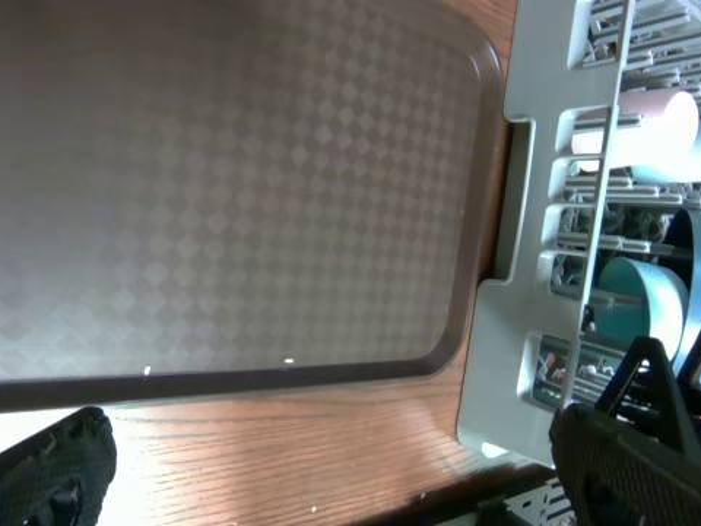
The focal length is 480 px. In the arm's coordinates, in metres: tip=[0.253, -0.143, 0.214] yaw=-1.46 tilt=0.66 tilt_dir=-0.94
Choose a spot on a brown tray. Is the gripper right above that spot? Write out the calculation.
Brown tray: at (177, 180)
Going straight down, the gripper lands at: (114, 274)
Error right in the picture ~ 0.038 m
Error up in the picture ~ 0.055 m
Picture right, in the arm's axes = (cos(yaw), sin(yaw)) = (cos(-1.46), sin(-1.46)) = (0.111, -0.994)
Picture up, in the arm's axes = (-sin(yaw), cos(yaw)) = (0.994, 0.111)
Move = error right * picture right + error up * picture up = 0.038 * (0.111, -0.994) + 0.055 * (0.994, 0.111) = (0.059, -0.032) m
Target = tip + move = (0.253, -0.143) + (0.059, -0.032) = (0.312, -0.175) m
Length of the move = sqrt(0.059**2 + (-0.032)**2) = 0.067 m
Lined up (within 0.02 m)? 0.067 >= 0.02, so no
